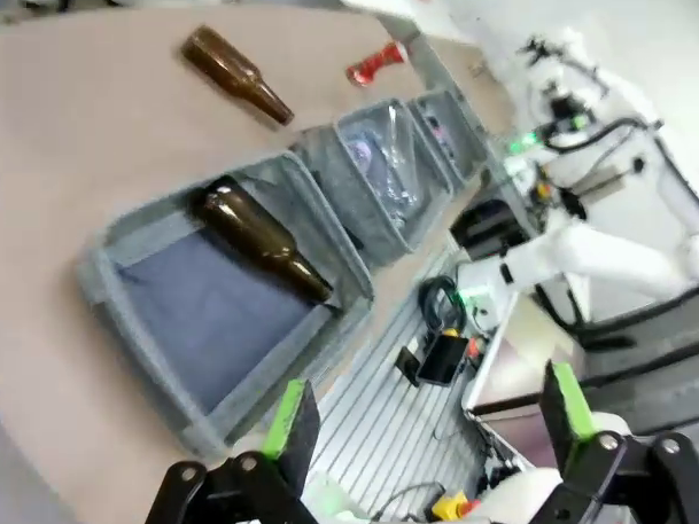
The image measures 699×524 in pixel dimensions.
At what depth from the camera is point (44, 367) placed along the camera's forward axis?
0.897 ft

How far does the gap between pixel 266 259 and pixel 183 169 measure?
148mm

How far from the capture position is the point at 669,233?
270.4 cm

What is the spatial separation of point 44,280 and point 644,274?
42.15 inches

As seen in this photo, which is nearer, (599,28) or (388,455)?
(388,455)

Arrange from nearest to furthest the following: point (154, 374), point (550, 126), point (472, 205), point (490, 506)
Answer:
point (154, 374) → point (490, 506) → point (550, 126) → point (472, 205)

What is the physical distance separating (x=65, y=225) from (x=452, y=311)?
2.916 ft

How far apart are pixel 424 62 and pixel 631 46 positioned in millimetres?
1736

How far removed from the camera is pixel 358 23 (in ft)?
3.176

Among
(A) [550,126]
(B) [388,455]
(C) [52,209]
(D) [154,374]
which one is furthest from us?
(A) [550,126]

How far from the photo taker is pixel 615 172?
2.052 m

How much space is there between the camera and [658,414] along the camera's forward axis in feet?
7.449

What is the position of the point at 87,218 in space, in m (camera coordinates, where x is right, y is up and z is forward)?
(-0.253, 0.043, 0.346)

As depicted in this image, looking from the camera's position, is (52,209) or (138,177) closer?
(52,209)

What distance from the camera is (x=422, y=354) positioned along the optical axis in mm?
904

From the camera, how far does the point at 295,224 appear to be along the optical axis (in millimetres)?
527

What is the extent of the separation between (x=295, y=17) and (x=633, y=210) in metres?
3.141

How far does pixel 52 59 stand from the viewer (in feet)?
1.152

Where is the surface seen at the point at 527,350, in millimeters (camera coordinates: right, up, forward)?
(516, -255, 1113)

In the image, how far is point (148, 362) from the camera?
0.276 metres

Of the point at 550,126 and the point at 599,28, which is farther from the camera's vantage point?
the point at 599,28

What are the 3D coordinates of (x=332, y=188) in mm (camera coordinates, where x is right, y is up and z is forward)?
(-23, 98, 547)

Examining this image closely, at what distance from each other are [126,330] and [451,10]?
3.158 metres
